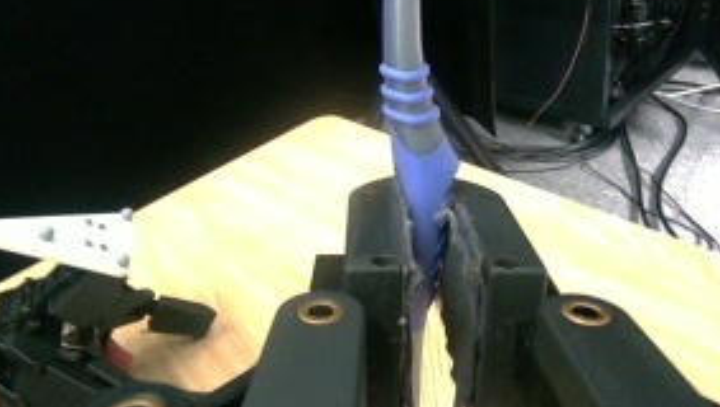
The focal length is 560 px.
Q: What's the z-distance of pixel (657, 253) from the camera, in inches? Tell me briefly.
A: Somewhere near 14.7 inches.
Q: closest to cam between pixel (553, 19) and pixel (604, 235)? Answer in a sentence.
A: The nearer one is pixel (604, 235).
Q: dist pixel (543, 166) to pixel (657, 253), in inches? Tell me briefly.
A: About 48.5 inches, straight-line.
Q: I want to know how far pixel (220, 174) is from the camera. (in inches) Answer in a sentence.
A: It's 23.0 inches away.
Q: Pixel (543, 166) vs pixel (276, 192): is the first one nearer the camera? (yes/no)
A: no
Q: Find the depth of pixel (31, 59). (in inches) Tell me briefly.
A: 36.0 inches.
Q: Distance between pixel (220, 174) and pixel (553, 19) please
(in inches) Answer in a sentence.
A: I'd say 45.2 inches.
